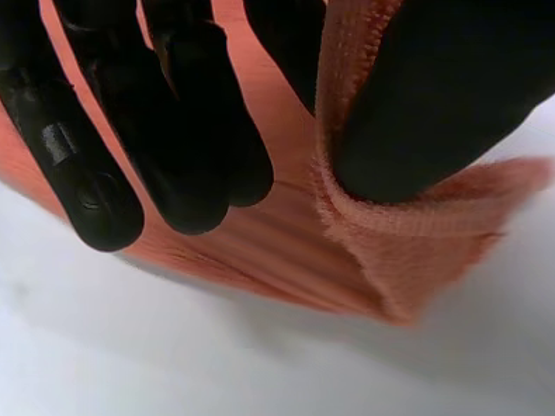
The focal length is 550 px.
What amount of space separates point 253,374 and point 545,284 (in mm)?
126

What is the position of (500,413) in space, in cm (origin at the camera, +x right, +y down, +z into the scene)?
(8.6, 7.9, 21.0)

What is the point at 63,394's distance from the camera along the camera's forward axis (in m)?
0.25

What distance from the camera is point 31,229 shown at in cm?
29.3

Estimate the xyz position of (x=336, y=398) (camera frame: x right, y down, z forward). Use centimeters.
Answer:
(2.4, 7.9, 22.6)

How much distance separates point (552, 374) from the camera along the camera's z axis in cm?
21.1

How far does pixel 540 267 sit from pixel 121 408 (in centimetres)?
19.1

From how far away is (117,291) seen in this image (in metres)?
0.27

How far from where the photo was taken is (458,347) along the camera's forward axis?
221 millimetres

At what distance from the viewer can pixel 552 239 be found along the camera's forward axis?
228mm

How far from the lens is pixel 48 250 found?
286 millimetres

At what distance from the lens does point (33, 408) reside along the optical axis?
256 millimetres

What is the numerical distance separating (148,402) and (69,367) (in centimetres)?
4.6

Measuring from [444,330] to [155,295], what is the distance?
13.2 centimetres

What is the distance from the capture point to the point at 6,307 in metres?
0.28

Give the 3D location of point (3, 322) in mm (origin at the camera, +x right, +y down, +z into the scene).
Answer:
(-142, 59, 276)
